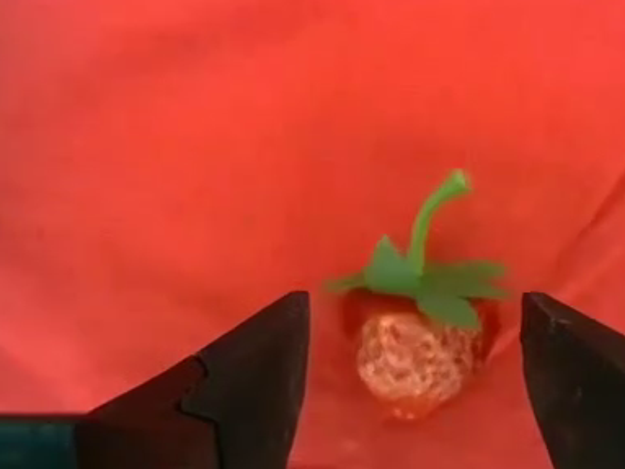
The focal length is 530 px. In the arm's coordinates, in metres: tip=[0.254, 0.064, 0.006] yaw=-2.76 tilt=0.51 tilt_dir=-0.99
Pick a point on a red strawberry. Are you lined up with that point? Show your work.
Red strawberry: at (413, 355)
Where the gripper would land: (414, 318)
Gap right in the image ≈ -0.001 m
Gap up in the image ≈ -0.007 m
Image right, in the arm's axes = (cos(yaw), sin(yaw)) = (cos(-2.76), sin(-2.76)) = (-0.928, -0.372)
Image up, in the arm's axes = (-sin(yaw), cos(yaw)) = (0.372, -0.928)
Move = gap right * image right + gap up * image up = -0.001 * (-0.928, -0.372) + (-0.007) * (0.372, -0.928) = (-0.002, 0.007) m
Target = tip + move = (0.254, 0.064) + (-0.002, 0.007) = (0.252, 0.071) m
Distance to move = sqrt((-0.002)^2 + 0.007^2) = 0.007 m
Lined up (within 0.02 m)? 0.007 < 0.02, so yes
